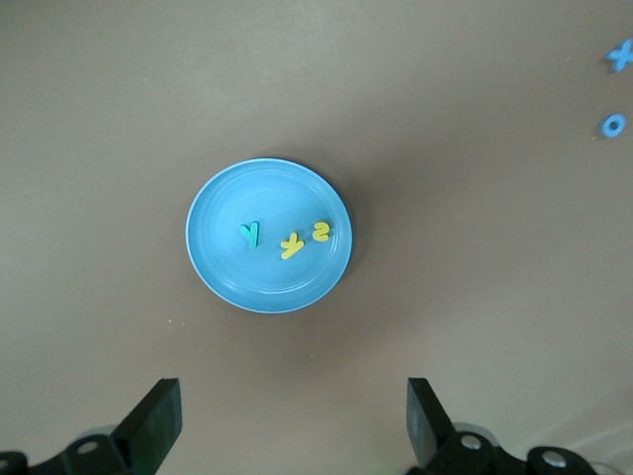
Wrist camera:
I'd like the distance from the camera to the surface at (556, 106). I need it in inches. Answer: Somewhere near 17.3 in.
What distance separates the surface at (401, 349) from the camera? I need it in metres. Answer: Depth: 0.551 m.
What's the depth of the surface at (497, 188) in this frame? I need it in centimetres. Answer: The depth is 47.2 cm.
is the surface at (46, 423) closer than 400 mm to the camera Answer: no
